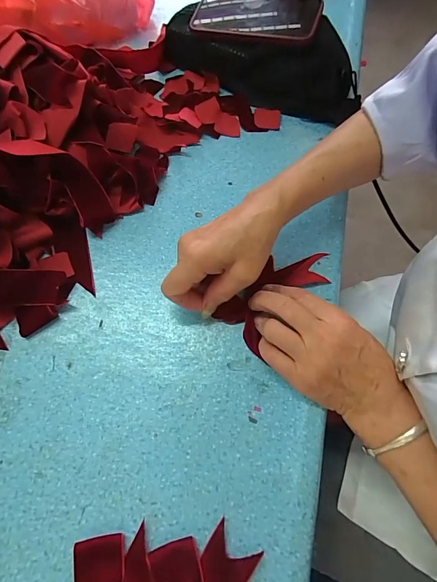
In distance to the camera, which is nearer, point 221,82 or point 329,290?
point 329,290

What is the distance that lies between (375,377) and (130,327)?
0.759 ft

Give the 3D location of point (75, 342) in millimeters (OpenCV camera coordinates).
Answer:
(-147, 51, 349)

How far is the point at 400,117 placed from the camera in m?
0.310

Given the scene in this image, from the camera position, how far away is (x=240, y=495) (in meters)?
0.309

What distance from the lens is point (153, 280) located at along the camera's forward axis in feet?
1.214

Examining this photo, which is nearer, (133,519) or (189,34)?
(133,519)

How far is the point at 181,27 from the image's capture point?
1.499ft

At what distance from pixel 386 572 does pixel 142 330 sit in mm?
337

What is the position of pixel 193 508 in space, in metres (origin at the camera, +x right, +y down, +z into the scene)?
(-0.023, 0.182, 0.306)

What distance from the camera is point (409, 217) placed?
1147 mm

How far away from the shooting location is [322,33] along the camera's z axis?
417mm

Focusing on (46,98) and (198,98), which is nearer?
(46,98)

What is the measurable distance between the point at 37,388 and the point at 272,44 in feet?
1.583

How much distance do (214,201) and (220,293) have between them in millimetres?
143

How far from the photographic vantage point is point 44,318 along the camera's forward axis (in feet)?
1.161

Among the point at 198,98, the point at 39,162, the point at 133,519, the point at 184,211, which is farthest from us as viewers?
the point at 198,98

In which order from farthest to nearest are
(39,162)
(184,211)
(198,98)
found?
(198,98) > (184,211) > (39,162)

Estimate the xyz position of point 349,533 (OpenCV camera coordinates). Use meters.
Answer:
(0.131, 0.244, 0.379)

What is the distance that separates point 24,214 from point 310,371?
334 mm

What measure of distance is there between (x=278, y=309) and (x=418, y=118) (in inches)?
8.44

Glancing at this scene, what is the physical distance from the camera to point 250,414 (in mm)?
332

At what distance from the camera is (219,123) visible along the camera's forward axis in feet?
1.495
